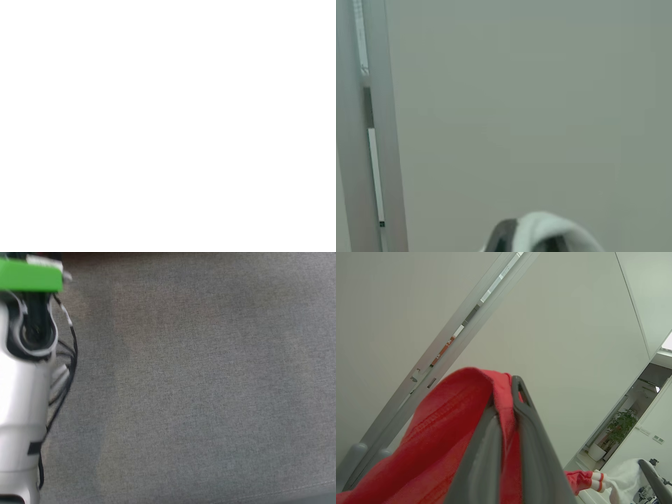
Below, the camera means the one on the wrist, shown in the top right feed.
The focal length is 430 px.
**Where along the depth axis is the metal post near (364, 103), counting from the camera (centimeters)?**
55.6

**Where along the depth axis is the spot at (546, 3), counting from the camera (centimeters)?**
51.9

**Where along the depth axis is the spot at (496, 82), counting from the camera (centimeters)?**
52.9

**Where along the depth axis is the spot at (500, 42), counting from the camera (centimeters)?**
52.7

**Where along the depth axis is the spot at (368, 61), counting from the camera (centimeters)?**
55.2

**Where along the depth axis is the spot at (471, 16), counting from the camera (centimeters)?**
53.2

